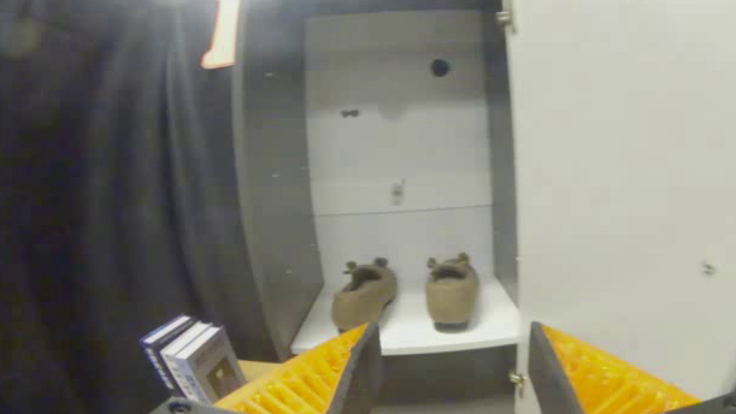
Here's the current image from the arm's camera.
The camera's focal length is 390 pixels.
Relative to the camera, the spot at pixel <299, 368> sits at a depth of 119 mm.
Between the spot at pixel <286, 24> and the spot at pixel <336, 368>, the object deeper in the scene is the spot at pixel <286, 24>.
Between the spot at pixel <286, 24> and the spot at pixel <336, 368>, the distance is 633 mm.
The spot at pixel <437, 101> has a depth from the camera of 720 mm.
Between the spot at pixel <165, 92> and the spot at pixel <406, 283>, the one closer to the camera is the spot at pixel <406, 283>.
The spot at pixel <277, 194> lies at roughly 581 mm from the camera.
